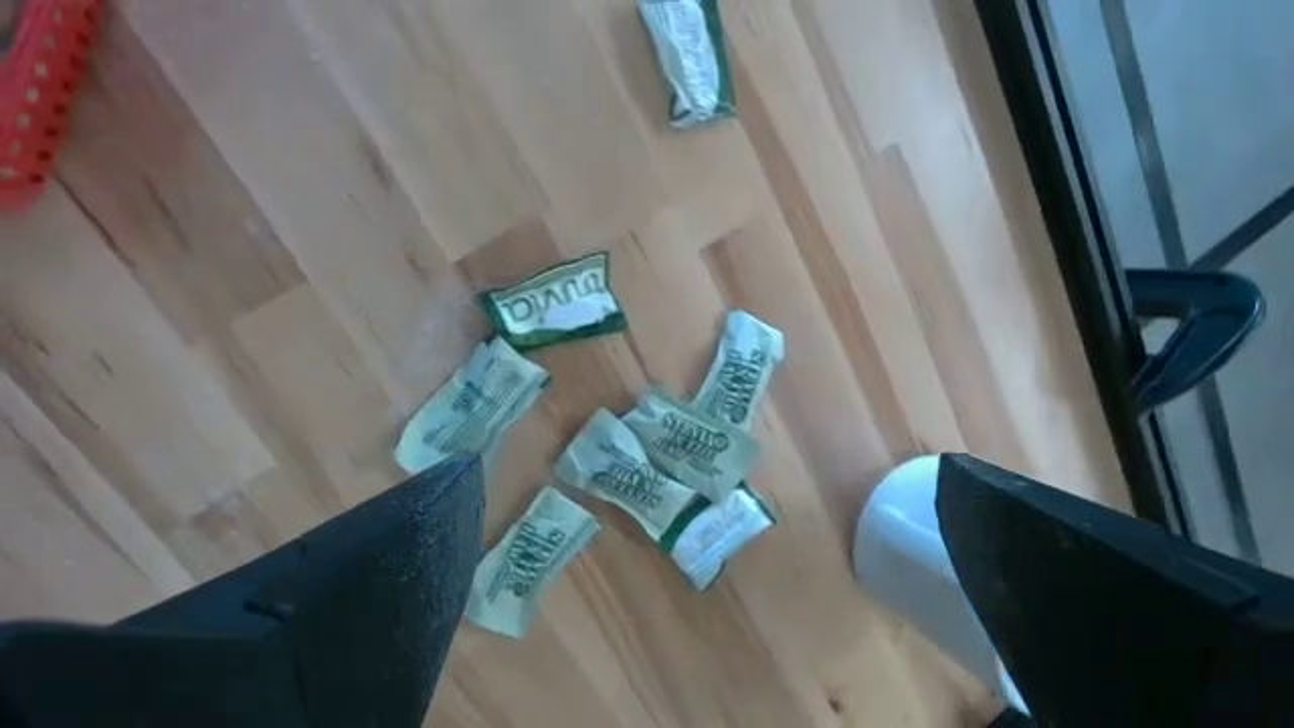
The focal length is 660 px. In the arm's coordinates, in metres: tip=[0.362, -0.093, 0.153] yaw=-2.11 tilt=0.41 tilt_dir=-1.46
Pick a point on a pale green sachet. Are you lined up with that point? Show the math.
Pale green sachet: at (555, 528)
Going straight down, the gripper lands at: (548, 368)
Gap right in the image ~ 0.002 m
Gap up in the image ~ -0.066 m
Image right, in the arm's axes = (cos(yaw), sin(yaw)) = (cos(-2.11), sin(-2.11)) = (-0.513, -0.858)
Image up, in the arm's axes = (-sin(yaw), cos(yaw)) = (0.858, -0.513)
Move = gap right * image right + gap up * image up = 0.002 * (-0.513, -0.858) + (-0.066) * (0.858, -0.513) = (-0.058, 0.032) m
Target = tip + move = (0.362, -0.093) + (-0.058, 0.032) = (0.304, -0.061) m
Distance to move = sqrt((-0.058)**2 + 0.032**2) = 0.066 m
Lined up (within 0.02 m)? 0.066 >= 0.02, so no
